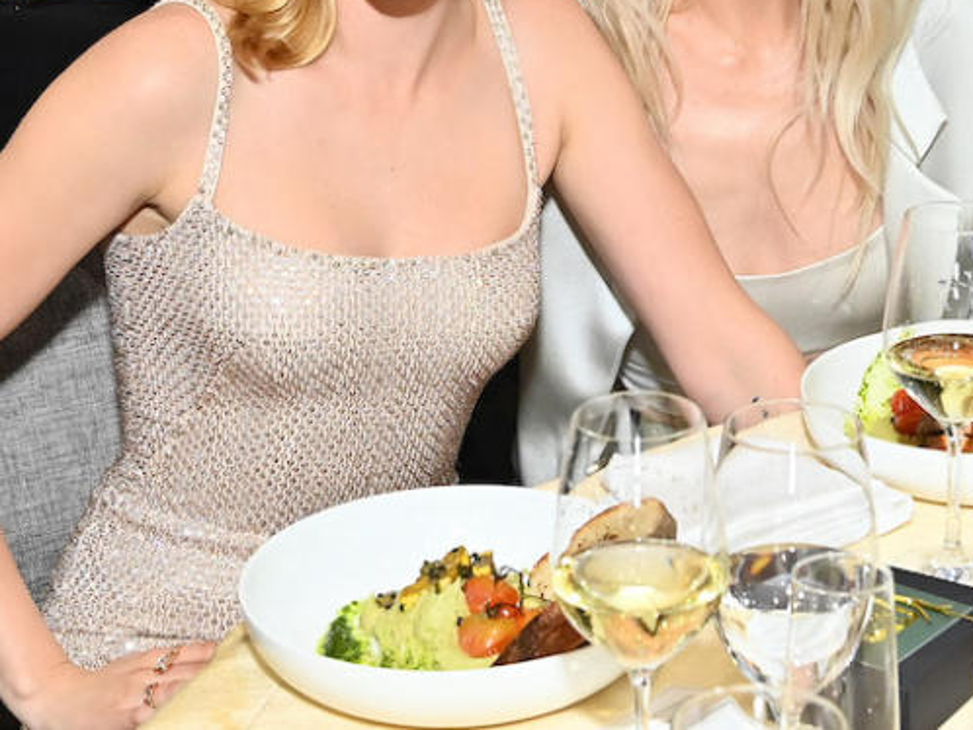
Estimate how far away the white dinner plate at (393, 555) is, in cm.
147.9
